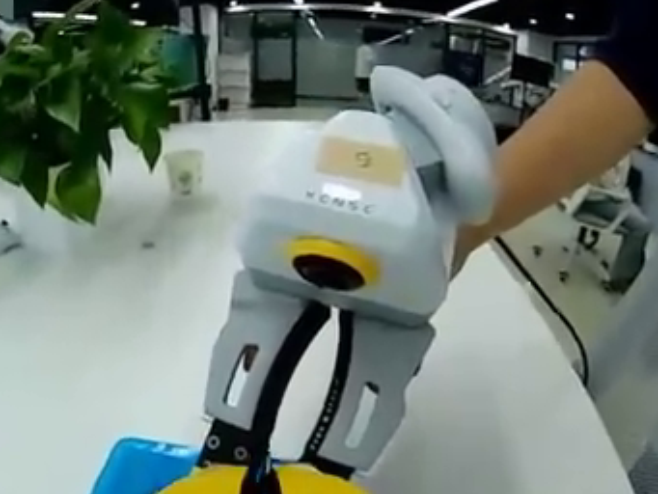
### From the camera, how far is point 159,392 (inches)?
Approx. 11.0 in

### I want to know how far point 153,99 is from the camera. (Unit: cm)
Approx. 43.1 cm

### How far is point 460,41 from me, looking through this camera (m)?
Approx. 5.346 m

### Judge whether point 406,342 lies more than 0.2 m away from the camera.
No

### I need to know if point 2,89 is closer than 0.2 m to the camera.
No

